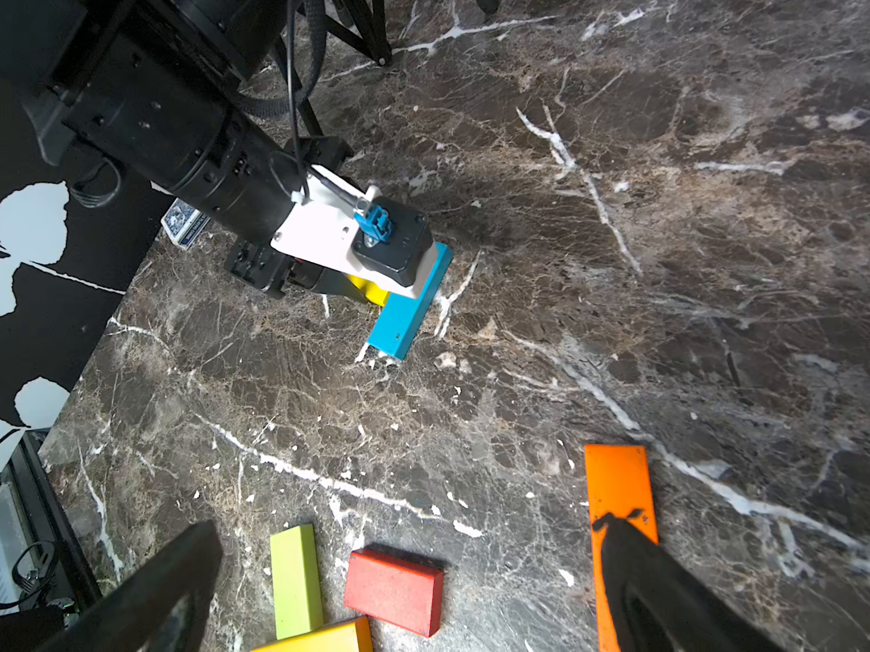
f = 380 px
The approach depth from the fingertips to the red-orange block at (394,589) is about 75 millimeters.
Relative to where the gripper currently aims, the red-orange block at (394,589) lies 6 millimeters to the left and 148 millimeters down.
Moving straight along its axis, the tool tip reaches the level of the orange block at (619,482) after 78 millimeters.
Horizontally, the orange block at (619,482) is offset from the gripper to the right.
